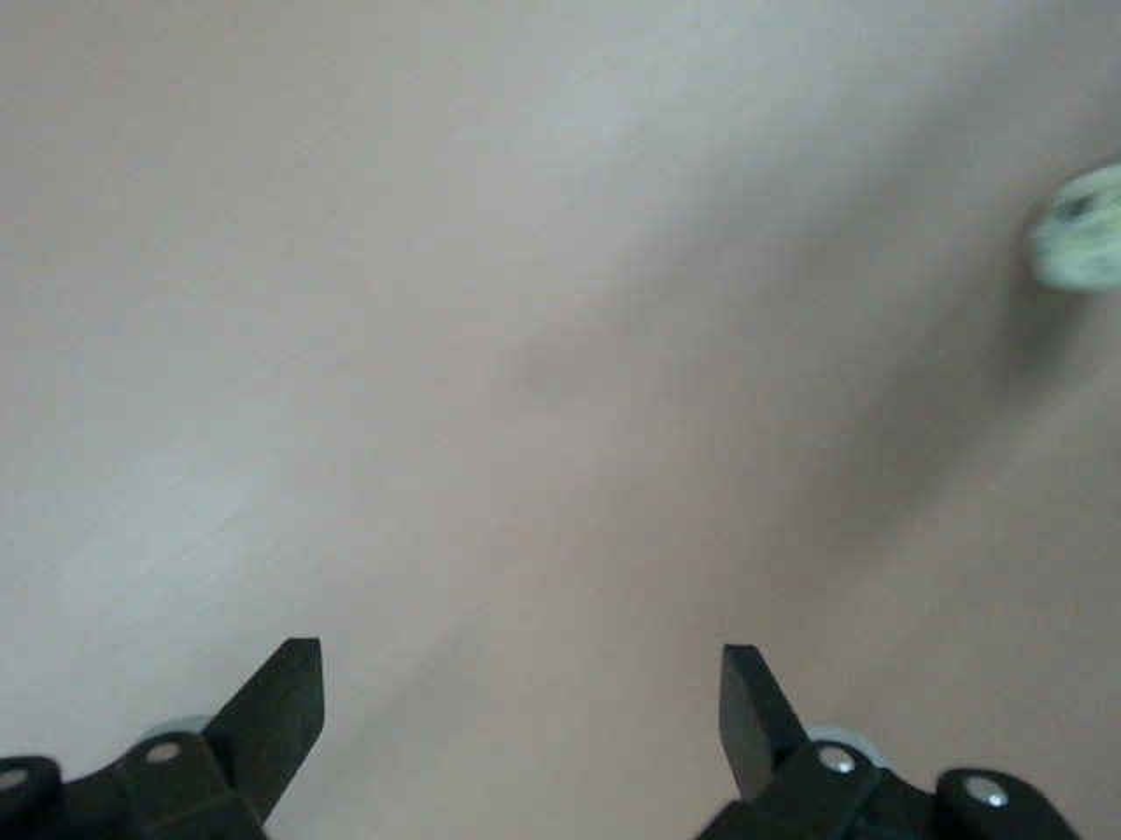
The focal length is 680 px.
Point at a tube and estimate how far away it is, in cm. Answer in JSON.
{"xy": [1083, 230], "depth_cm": 42.4}
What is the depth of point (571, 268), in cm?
40.1
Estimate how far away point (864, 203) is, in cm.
42.3
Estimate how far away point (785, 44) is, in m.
0.404
